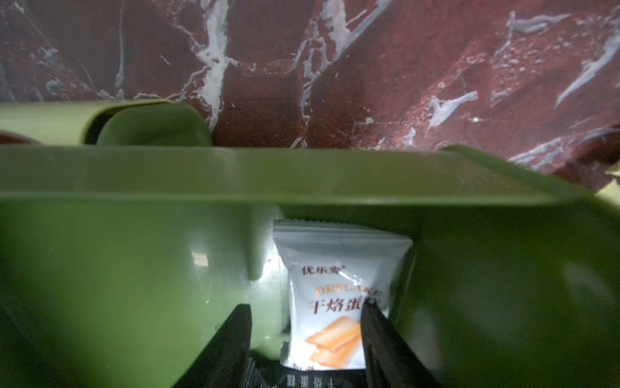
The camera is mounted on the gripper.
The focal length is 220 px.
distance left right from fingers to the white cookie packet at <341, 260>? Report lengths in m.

right 0.014 metres

